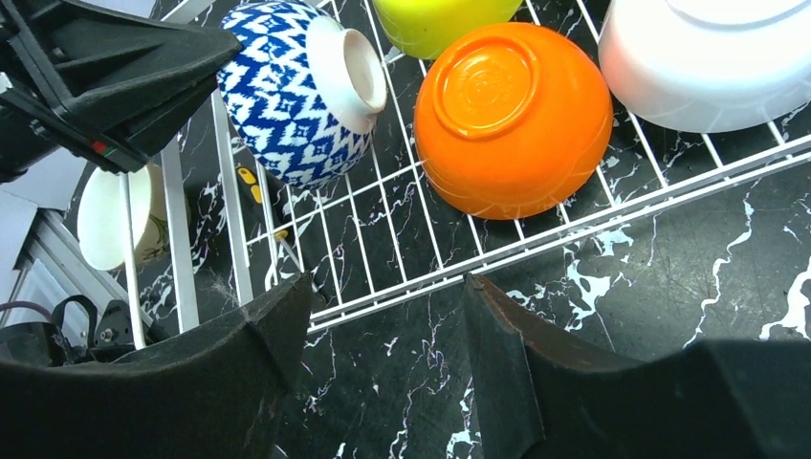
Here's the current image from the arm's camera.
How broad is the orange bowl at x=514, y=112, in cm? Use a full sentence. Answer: Side to side, the width of the orange bowl at x=514, y=112 is about 10.4 cm.
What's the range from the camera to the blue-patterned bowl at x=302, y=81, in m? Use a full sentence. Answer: The blue-patterned bowl at x=302, y=81 is at a depth of 0.210 m.
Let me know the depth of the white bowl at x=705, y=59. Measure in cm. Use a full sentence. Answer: In this image, the depth of the white bowl at x=705, y=59 is roughly 17.6 cm.
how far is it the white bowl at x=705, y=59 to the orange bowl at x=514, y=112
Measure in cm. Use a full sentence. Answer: The distance of the white bowl at x=705, y=59 from the orange bowl at x=514, y=112 is about 8.1 cm.
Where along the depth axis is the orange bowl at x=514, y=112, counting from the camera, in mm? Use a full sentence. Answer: In this image, the depth of the orange bowl at x=514, y=112 is roughly 198 mm.
